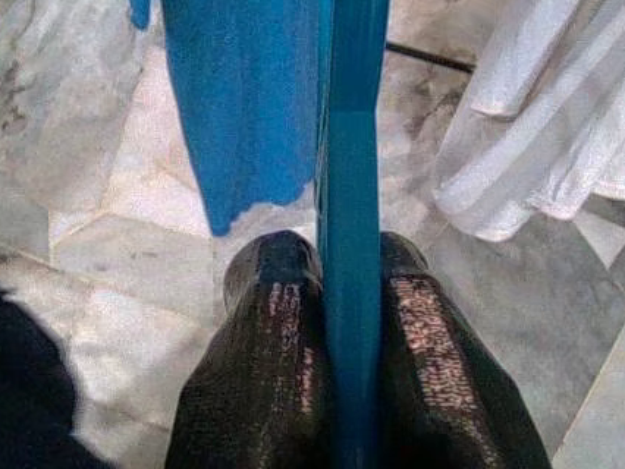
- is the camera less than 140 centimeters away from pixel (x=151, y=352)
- yes
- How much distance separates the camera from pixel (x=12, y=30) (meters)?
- approximately 1.098 meters
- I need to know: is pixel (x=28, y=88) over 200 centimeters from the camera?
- no
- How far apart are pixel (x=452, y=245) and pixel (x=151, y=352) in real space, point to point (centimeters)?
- approximately 48.0 centimeters
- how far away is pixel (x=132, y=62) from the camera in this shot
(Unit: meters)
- approximately 1.089 meters
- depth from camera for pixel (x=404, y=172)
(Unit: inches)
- approximately 39.9 inches
